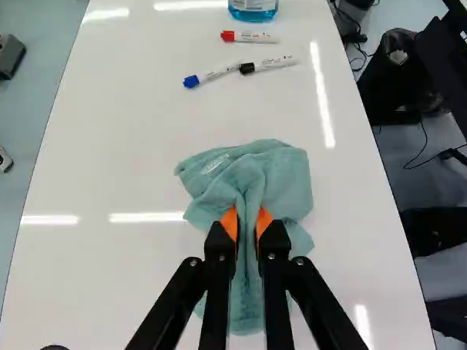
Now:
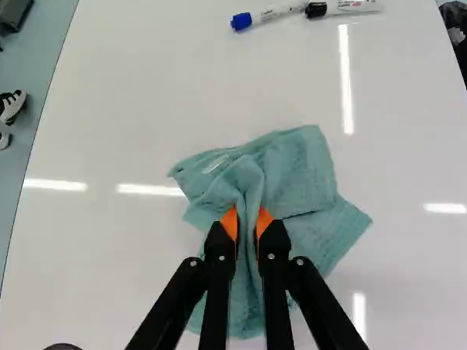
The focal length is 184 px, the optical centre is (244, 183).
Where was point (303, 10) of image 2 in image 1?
[237, 69]
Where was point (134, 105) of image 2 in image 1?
[110, 150]
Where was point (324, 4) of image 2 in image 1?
[252, 64]
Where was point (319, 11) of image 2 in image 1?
[249, 69]
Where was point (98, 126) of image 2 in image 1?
[82, 169]
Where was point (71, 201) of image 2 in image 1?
[60, 229]
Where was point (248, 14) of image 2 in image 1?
[195, 76]
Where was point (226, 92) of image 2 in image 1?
[181, 135]
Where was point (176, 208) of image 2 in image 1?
[142, 228]
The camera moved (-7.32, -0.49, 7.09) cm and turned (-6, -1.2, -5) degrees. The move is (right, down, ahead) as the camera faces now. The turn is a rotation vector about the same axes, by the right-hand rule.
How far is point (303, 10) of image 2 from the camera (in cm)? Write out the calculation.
Match in image 1: (237, 69)
Lens distortion: small
Corrected for the turn = (237, 69) rotated by (6, 1.2, 5) degrees = (252, 40)
Disparity in x = 252 - 303 = -51 px
Pixels from centre = 252 - 244 = 8 px
Depth = (focal length * move right - pixels from centre * move ahead) / disparity = (184 * (-7.32) - 8 * 7.09) / (-51) = (-1346.88 - 56.72) / (-51) = -1403.6 / (-51) = 27.5 cm
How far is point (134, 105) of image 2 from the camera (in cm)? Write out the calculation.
Match in image 1: (110, 150)
Lens distortion: small
Corrected for the turn = (110, 150) rotated by (6, 1.2, 5) degrees = (116, 119)
Disparity in x = 116 - 134 = -18 px
Pixels from centre = 116 - 244 = -128 px
Depth = (focal length * move right - pixels from centre * move ahead) / disparity = (184 * (-7.32) - (-128) * 7.09) / (-18) = (-1346.88 - (-907.52)) / (-18) = -439.36 / (-18) = 24.4 cm
